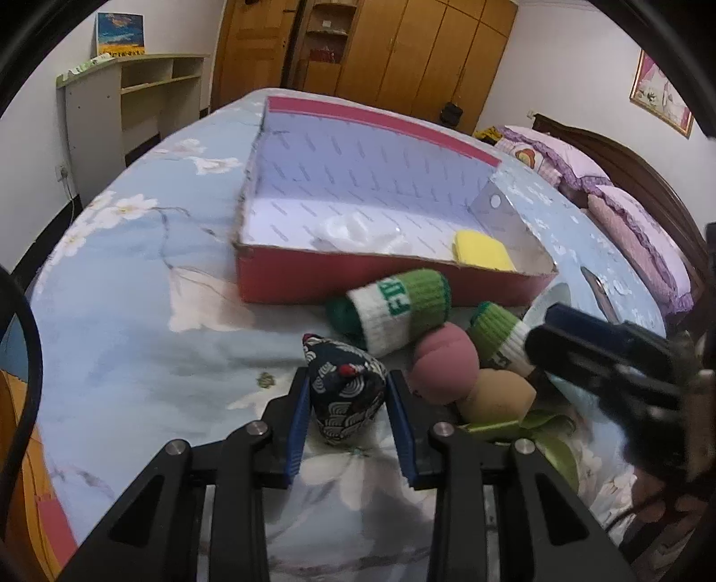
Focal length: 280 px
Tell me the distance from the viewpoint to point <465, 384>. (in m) 0.127 m
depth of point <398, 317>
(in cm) 13.4 cm
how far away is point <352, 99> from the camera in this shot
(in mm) 2191 mm
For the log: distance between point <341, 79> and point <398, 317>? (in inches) 115.2 in
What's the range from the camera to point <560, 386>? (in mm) 136 mm
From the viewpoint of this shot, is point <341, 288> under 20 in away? yes
